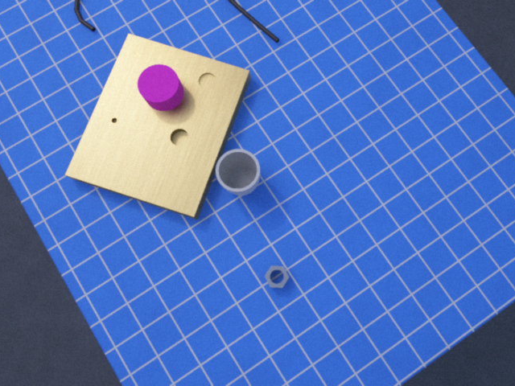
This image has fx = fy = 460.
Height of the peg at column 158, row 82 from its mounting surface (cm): 2.8 cm
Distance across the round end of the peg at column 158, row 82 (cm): 5.1 cm
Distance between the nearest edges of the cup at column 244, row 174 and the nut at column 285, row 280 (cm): 9.2 cm
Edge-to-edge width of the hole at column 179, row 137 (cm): 2.3 cm
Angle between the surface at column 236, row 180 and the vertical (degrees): 90 deg
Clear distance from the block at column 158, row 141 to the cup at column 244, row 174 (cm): 1.3 cm
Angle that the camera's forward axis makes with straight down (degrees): 13 deg
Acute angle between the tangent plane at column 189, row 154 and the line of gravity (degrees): 90 deg
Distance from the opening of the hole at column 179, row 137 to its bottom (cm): 1.0 cm
